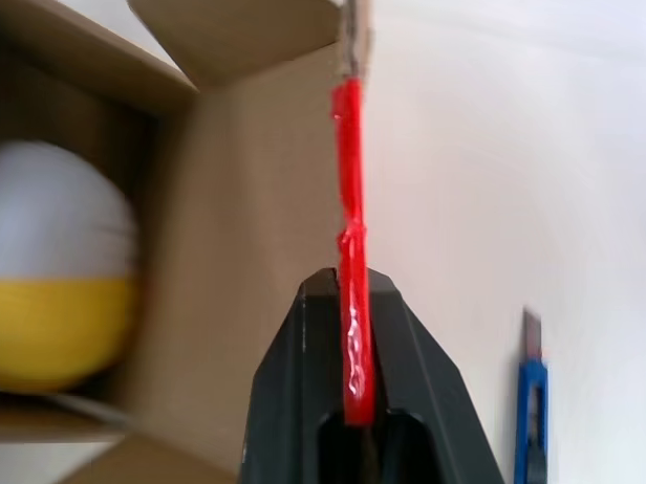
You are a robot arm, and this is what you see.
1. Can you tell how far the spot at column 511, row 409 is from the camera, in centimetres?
approximately 19.1 centimetres
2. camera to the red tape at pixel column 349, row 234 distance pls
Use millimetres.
approximately 66 millimetres
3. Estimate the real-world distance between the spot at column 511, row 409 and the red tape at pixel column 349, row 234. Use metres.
approximately 0.170 metres
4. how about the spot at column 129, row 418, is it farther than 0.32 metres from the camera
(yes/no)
no
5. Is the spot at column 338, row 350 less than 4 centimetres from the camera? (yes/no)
no
